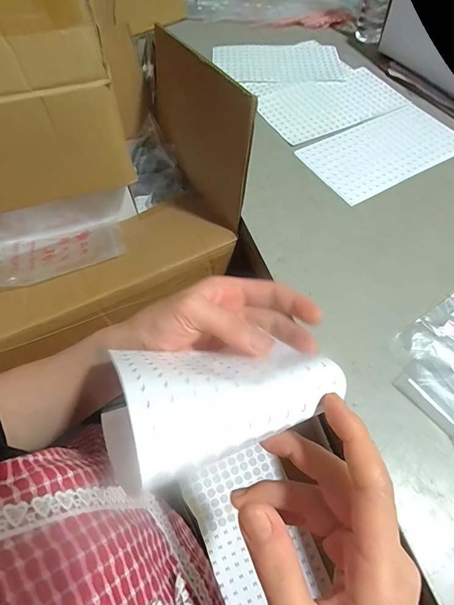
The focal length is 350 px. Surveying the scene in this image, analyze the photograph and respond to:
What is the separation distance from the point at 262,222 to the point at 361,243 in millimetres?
124

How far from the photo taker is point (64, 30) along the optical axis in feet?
1.065

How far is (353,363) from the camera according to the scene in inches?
13.53

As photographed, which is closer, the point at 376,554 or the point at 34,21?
the point at 376,554

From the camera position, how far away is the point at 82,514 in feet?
0.641

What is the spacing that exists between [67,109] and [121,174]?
3.63 inches

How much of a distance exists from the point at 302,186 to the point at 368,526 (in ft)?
1.344

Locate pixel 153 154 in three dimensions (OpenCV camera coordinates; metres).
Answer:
(-0.129, -0.261, 0.613)

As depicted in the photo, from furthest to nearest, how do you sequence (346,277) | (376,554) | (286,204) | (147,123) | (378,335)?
(147,123) → (286,204) → (346,277) → (378,335) → (376,554)

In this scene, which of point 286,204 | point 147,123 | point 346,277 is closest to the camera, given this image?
point 346,277

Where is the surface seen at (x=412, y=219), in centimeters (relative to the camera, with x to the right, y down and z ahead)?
(23.3, -10.4, 43.7)

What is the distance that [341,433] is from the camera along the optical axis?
0.606ft

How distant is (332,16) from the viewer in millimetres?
679

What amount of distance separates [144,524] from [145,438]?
12.0 centimetres

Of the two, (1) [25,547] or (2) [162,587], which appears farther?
(2) [162,587]

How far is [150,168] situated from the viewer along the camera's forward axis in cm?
62.6

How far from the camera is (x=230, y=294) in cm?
28.7

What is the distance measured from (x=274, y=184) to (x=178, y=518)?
40.3 cm

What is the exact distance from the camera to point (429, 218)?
437 millimetres

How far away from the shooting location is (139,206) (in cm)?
60.9

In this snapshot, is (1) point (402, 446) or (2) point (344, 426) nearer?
(2) point (344, 426)

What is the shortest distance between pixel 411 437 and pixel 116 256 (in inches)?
15.96

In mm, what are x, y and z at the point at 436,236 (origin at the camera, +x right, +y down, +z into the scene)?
(255, -81, 424)
